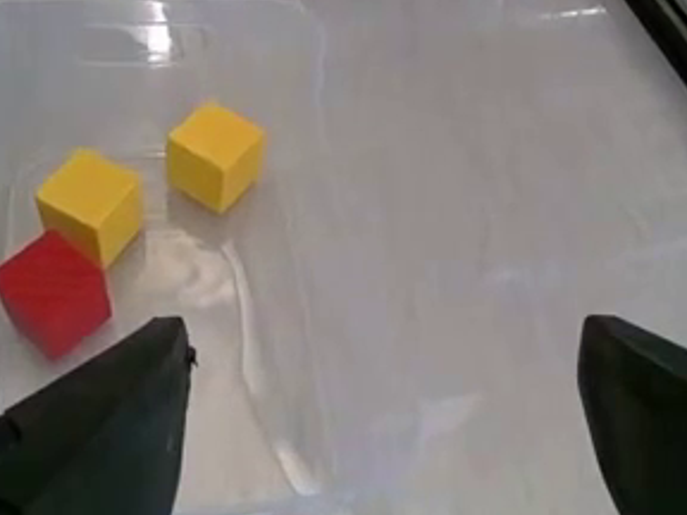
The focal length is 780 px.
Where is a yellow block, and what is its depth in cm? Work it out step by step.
Pixel: (89, 191)
Opposite edges: (52, 173), (136, 232)
Apparent span = √((136 − 52)² + (232 − 173)²) = 103 px
Physical span ≈ 4.0 cm
Depth = focal length × physical span / apparent span = 780 × 4.0 / 103 = 30.3 cm
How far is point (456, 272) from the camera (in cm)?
34.2
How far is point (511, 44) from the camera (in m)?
0.43
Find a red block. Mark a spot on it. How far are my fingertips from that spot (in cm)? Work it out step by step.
Where the fingertips would meet: at (383, 366), depth ≈ 10.9 cm
Red block: at (48, 280), depth ≈ 27.5 cm
Forward = object depth − fingertip depth = 27.5 − 10.9 = 16.6 cm
Right of the fingertips ≈ -10.2 cm
Down from the fingertips ≈ -0.2 cm
Straight-line distance = √(forward² + right² + down²) = √(16.6² + (-10.2)² + (-0.2)²) = 19.5 cm
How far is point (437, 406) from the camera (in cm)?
30.4
